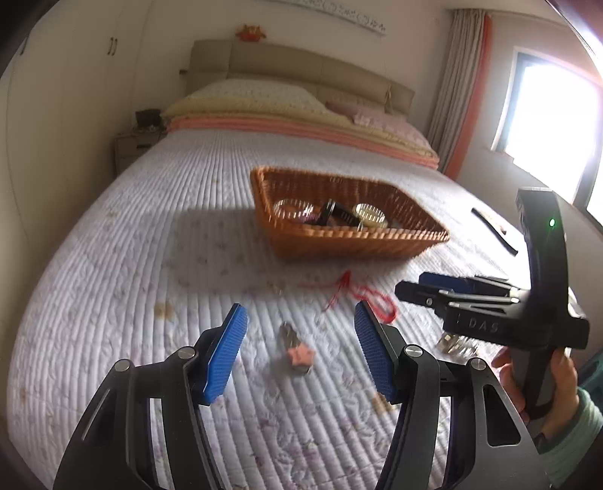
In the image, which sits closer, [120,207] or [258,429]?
[258,429]

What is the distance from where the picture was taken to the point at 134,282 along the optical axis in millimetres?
196

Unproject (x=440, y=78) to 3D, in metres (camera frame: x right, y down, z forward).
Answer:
(1.453, -1.799, 1.608)

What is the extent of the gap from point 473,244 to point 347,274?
43.7 centimetres

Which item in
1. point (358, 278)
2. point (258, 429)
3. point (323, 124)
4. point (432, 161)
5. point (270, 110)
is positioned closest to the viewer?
point (258, 429)

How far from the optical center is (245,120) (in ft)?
3.17

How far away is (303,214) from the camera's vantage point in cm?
34.1

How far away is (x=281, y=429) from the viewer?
0.418 ft

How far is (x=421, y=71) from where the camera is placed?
154.9cm

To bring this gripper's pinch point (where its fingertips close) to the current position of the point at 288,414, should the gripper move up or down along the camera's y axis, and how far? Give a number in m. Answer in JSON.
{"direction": "down", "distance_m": 0.085}

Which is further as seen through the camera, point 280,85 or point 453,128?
point 453,128

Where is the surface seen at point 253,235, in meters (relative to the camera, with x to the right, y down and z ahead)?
(-0.065, -0.020, 0.308)

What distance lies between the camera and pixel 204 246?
26.6 cm

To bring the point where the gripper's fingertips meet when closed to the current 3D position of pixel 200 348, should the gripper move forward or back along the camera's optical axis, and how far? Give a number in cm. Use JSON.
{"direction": "back", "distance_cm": 5.3}

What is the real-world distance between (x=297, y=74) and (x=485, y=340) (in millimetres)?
1810

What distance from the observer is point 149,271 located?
213 millimetres

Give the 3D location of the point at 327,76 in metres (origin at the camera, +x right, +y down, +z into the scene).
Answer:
(0.195, -1.305, 1.385)

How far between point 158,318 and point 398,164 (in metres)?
1.23

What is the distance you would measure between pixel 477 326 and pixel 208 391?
143 mm

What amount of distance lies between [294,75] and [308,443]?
1.84 metres

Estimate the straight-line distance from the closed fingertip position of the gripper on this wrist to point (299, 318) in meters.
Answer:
0.09

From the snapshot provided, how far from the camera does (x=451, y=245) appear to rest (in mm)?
429

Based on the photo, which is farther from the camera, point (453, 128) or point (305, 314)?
point (453, 128)

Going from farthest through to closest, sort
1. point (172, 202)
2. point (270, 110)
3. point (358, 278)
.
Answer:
point (270, 110) > point (172, 202) > point (358, 278)

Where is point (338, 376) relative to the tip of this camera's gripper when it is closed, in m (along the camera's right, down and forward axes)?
(0.031, 0.071, 0.041)

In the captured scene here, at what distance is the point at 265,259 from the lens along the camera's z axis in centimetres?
27.4

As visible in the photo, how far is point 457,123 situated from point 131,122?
283.3 centimetres
